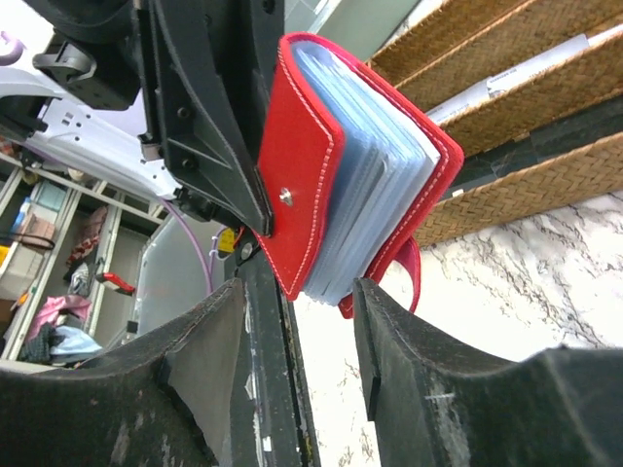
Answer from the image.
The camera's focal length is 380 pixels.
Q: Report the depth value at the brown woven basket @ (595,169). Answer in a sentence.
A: It's 254 mm away.
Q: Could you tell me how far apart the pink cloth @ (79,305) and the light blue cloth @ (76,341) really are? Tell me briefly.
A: Around 301 mm.
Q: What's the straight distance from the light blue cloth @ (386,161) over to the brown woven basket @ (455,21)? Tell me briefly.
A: 402 mm
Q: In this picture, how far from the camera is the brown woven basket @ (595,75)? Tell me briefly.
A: Somewhere near 283 mm.
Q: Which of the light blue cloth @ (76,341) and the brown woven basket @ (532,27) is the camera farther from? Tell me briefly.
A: The light blue cloth.
